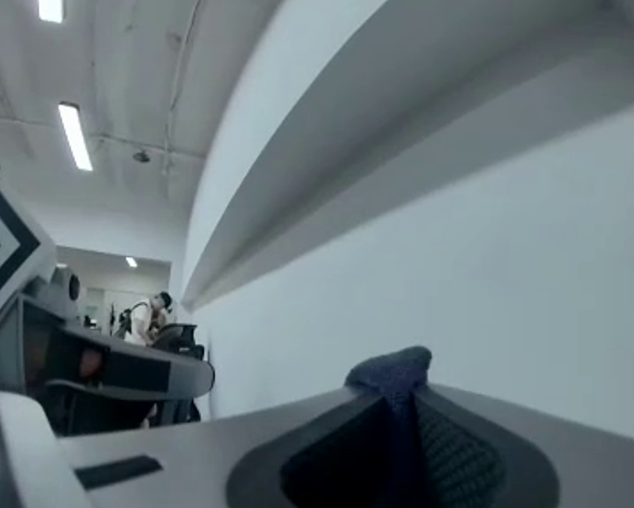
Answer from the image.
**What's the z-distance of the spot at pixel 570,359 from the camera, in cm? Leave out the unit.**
16.5

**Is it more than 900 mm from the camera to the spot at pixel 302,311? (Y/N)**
N

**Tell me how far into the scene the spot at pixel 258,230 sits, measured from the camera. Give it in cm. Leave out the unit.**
98.1

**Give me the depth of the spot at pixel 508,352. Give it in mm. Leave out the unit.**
225

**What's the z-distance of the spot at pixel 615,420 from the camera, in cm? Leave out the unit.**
11.6

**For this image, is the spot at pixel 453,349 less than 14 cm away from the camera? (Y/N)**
N

